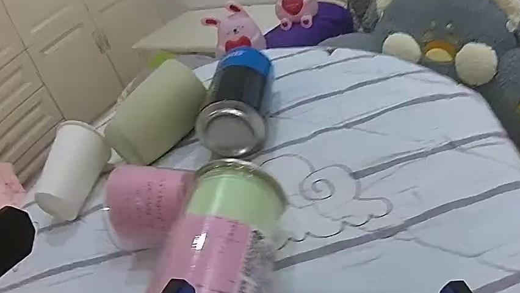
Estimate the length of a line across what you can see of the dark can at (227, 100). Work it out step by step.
Physical span ≈ 5.3 cm
Endpoints: (206, 99), (266, 104)
Span in the image = √((266 − 206)² + (104 − 99)²) = 60 px
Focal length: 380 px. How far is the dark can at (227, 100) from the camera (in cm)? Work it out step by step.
Depth = focal length × physical span / span in the image = 380 × 5.3 / 60 = 33.6 cm
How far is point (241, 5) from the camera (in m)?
1.536
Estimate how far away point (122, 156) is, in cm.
36.1
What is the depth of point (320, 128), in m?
0.345
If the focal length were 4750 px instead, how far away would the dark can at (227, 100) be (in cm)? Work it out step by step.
Depth = focal length × physical span / span in the image = 4750 × 5.3 / 60 = 419.6 cm
